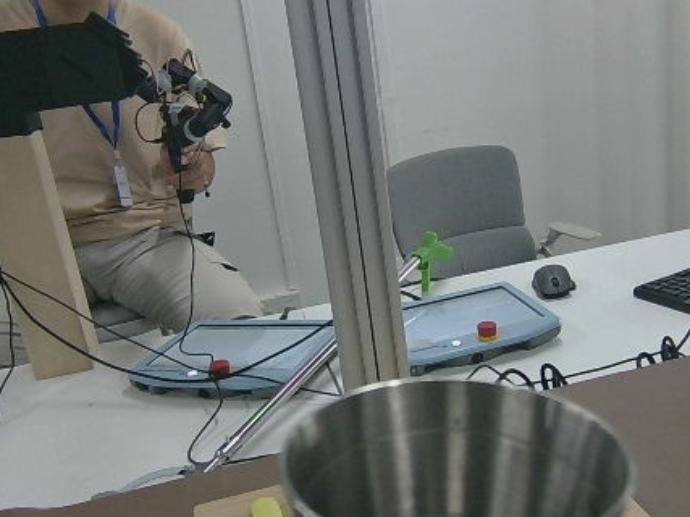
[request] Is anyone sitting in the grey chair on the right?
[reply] No, that chair is empty.
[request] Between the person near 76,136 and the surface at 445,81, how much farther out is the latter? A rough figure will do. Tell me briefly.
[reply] Something like 1.1 m.
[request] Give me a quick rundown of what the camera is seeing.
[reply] A shiny metal container sits in the foreground, with a white desk behind it holding two blue-framed tablet-like devices with red buttons, a mouse and part of a keyboard. Someone in a tan shirt with a blue lanyard sits at the left, partly behind a black gripper-like device, and an empty grey chair is at the back. A metal post runs down the middle of the view.
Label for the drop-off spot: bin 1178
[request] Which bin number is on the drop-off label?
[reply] The drop-off label says bin 1178.
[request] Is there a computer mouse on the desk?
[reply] Yes, a black one.
